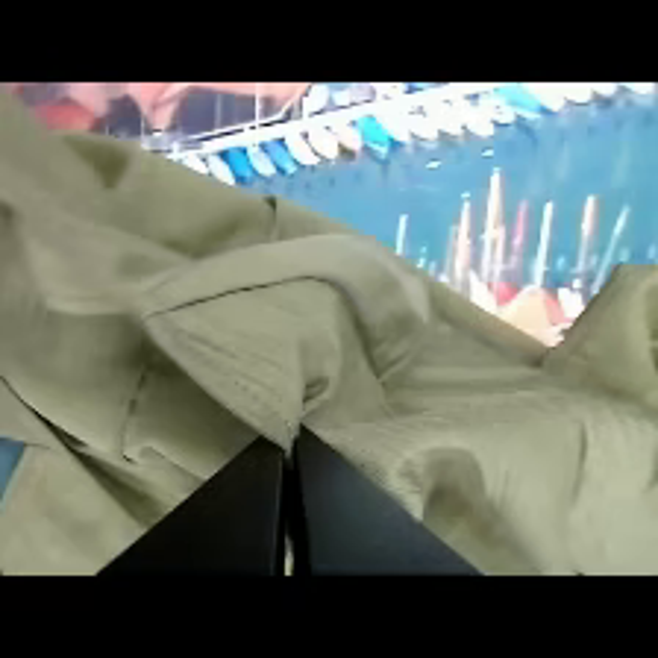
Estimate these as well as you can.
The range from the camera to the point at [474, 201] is 31.0 centimeters.
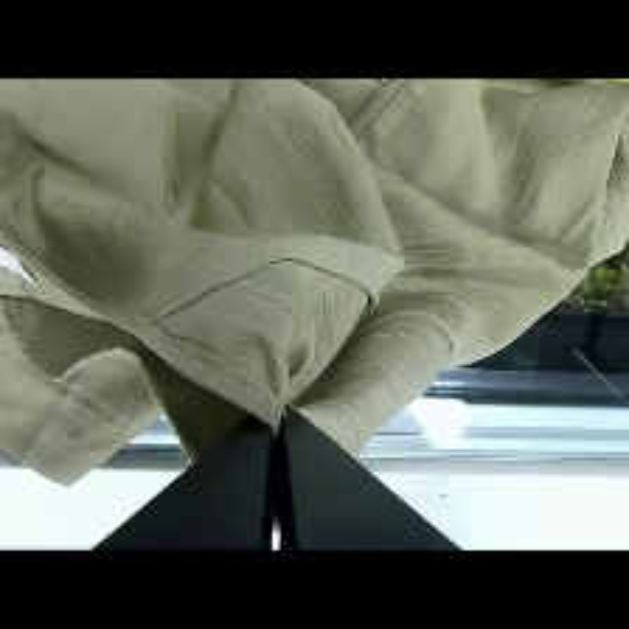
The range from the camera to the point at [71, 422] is 37.5 centimeters.
